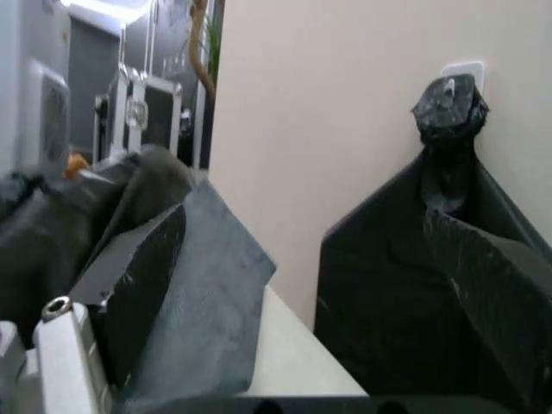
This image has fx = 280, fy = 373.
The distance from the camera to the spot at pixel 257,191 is 0.64 m.
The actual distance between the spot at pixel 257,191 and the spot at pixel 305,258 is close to 0.18 m.
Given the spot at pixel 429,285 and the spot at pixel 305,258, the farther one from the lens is the spot at pixel 305,258.
